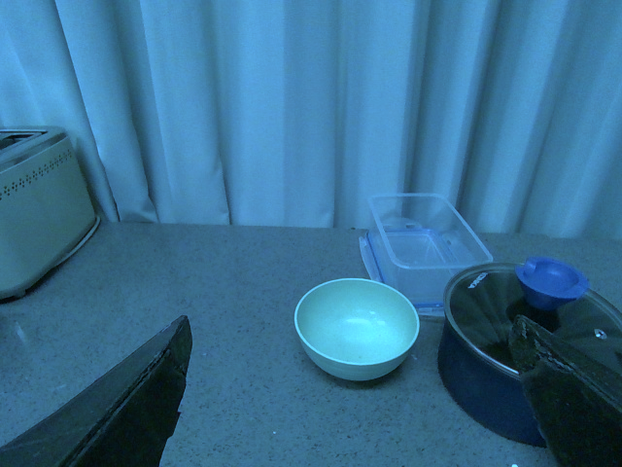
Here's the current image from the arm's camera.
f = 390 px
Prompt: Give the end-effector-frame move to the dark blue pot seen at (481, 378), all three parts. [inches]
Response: 5.7 inches right; 8.4 inches down; 6.4 inches forward

